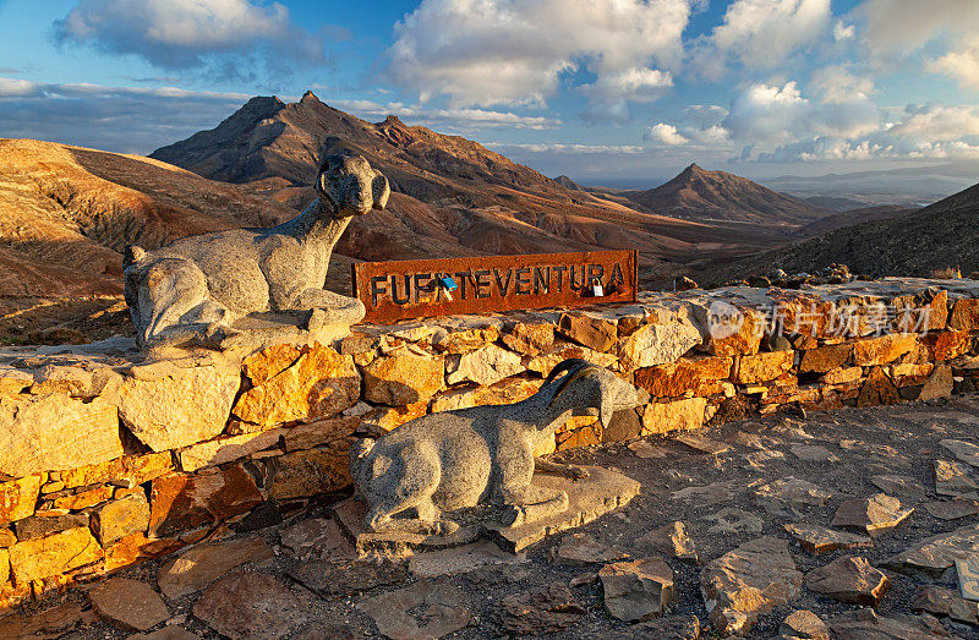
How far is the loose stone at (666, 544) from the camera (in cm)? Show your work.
Edge pixels: (634, 541), (698, 558)
Physical size ≈ 38.2 cm
Apparent size = sqrt((698 - 634)^2 + (558 - 541)^2) = 66 px
Focal length ≈ 590 px
Distance from the camera = focal length * physical size / apparent size = 590 * 38.2 / 66 = 341.5 cm
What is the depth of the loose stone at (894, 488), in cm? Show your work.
Edge pixels: (869, 481), (924, 490)
Physical size ≈ 39.1 cm
Apparent size = sqrt((924 - 869)^2 + (490 - 481)^2) = 56 px
Distance from the camera = focal length * physical size / apparent size = 590 * 39.1 / 56 = 411.9 cm
